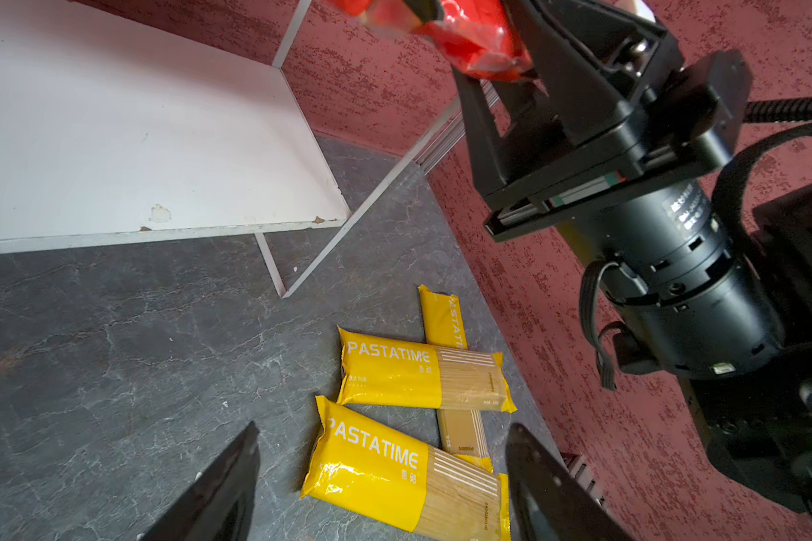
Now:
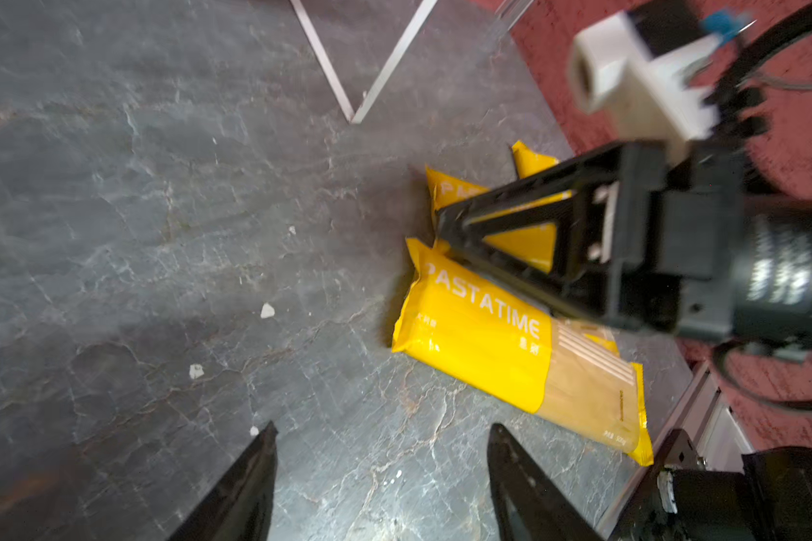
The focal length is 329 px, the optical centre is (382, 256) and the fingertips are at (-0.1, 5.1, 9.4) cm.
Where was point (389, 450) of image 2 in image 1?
out of view
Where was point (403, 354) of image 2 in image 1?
[306, 496]
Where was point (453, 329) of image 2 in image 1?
[347, 472]
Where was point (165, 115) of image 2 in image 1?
[135, 326]
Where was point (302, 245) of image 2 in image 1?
[232, 416]
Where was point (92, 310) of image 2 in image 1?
[69, 501]
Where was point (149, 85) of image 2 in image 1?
[125, 303]
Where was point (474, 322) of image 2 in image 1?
[364, 463]
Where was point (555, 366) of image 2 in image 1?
[430, 490]
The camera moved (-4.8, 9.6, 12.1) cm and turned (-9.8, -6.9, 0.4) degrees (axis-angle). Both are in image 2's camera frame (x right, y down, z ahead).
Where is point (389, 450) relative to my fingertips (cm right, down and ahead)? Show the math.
In image 1: out of view, so can't triangulate
Estimated depth: about 21.3 cm
Right of the camera: about 0.5 cm
Down from the camera: about 11.8 cm
From the fingertips = (right, down, depth) - fingertips = (0.5, 11.8, 21.3) - (-0.1, 5.1, 9.4) = (0.6, 6.7, 11.9) cm
Between the fingers? no
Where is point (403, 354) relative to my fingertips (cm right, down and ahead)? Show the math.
In image 1: (306, 496)
Lens distortion: small, but non-square pixels can throw off triangulation
Estimated depth: about 24.6 cm
Right of the camera: about 1.5 cm
Down from the camera: about 6.8 cm
From the fingertips = (right, down, depth) - fingertips = (1.5, 6.8, 24.6) - (-0.1, 5.1, 9.4) = (1.6, 1.7, 15.2) cm
Between the fingers? no
